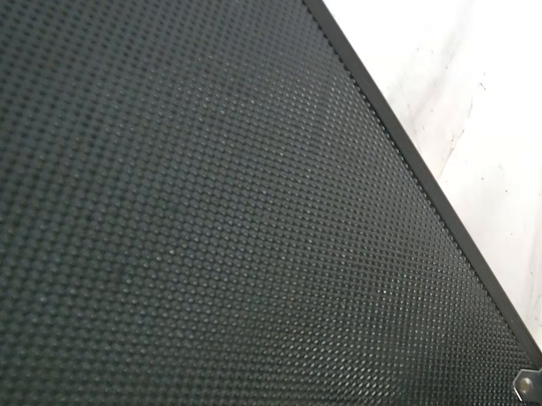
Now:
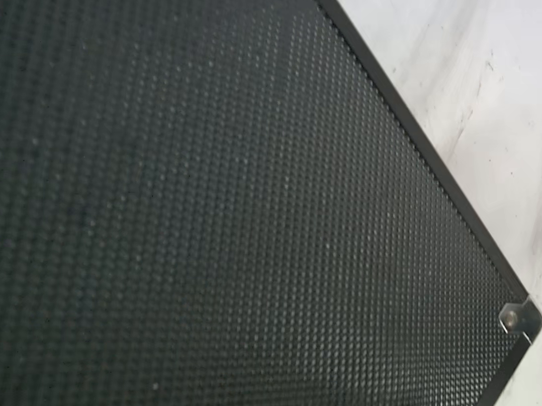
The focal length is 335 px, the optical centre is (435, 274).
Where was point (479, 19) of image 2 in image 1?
[470, 42]
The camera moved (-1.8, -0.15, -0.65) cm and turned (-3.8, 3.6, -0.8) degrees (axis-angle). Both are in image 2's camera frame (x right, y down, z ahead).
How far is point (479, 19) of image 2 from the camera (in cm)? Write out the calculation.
Match in image 1: (470, 42)
Lens distortion: small, but non-square pixels can throw off triangulation
Estimated depth ≈ 23.3 cm
